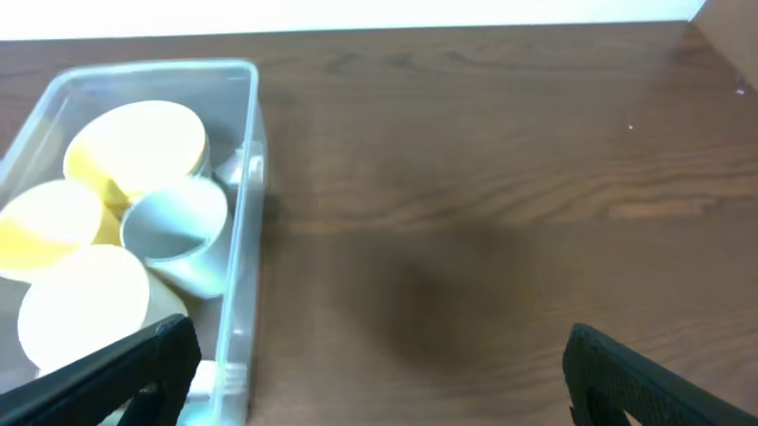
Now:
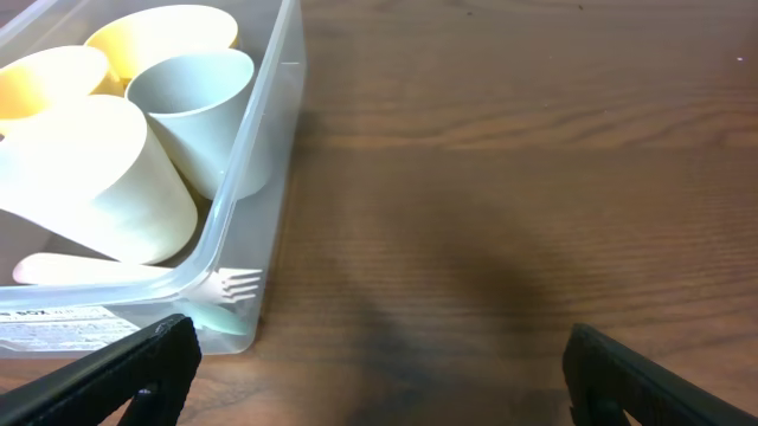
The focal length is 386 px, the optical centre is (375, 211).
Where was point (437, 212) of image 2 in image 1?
[385, 295]
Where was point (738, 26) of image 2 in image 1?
[633, 91]
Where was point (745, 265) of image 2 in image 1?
[608, 329]
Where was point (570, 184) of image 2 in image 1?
[489, 261]
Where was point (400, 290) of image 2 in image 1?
[357, 369]
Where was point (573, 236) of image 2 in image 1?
[489, 311]
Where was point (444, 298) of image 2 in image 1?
[390, 374]
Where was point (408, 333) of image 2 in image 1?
[363, 406]
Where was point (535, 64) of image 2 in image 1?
[468, 134]
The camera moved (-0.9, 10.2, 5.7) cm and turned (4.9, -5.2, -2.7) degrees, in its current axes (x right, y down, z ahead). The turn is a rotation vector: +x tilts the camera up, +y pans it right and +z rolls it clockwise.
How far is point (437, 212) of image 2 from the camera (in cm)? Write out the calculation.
Match in image 1: (385, 295)
Lens distortion: small
With the camera's turn undone = (385, 295) rotated by (-4.9, 5.2, 2.7) degrees = (416, 332)
Disparity in y = 332 - 212 = 120 px
Pixels from centre = 332 - 211 = 121 px
Depth = (focal length * move down - pixels from centre * move ahead) / disparity = (386 * 10.2 - 121 * 5.7) / 120 = (3937.2 - 689.7) / 120 = 3247.5 / 120 = 27.1 cm
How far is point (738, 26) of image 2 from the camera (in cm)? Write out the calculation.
Match in image 1: (633, 91)
Lens distortion: small
With the camera's turn undone = (633, 91) rotated by (-4.9, 5.2, 2.7) degrees = (685, 133)
Disparity in y = 133 - 26 = 107 px
Pixels from centre = 133 - 211 = -78 px
Depth = (focal length * move down - pixels from centre * move ahead) / disparity = (386 * 10.2 - (-78) * 5.7) / 107 = (3937.2 - (-444.6)) / 107 = 4381.8 / 107 = 41.0 cm
